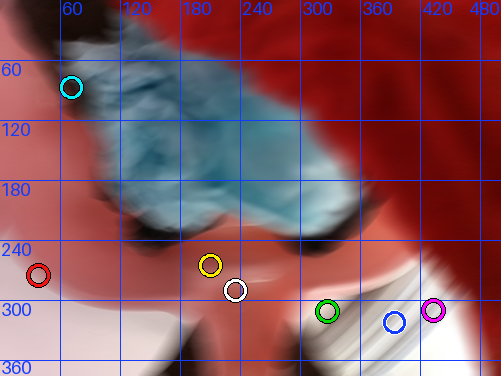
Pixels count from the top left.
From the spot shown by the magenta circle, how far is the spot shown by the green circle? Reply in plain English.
Roughly 0.082 m.
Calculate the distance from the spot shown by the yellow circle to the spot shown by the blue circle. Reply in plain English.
About 0.134 m apart.
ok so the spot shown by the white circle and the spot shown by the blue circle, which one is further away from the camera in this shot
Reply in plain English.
I think the spot shown by the blue circle.
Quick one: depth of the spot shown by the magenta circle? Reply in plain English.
It's 0.134 m away.
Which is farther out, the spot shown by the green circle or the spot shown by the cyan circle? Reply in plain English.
The more distant is the spot shown by the green circle.
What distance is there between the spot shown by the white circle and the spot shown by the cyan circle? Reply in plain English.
Estimated: 0.079 m.
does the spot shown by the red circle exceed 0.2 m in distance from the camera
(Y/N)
N
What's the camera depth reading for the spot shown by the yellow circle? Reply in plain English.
0.076 m from the camera.
